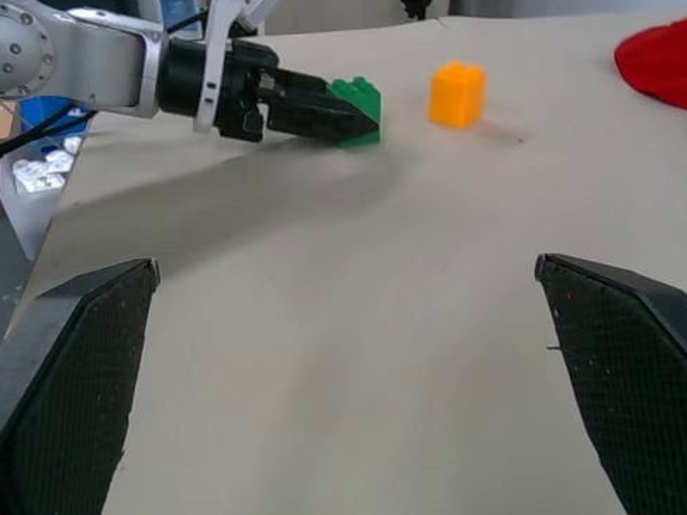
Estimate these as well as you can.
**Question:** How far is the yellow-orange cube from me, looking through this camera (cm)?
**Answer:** 41.3 centimetres.

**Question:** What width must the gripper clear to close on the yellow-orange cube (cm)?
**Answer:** 4.1 centimetres.

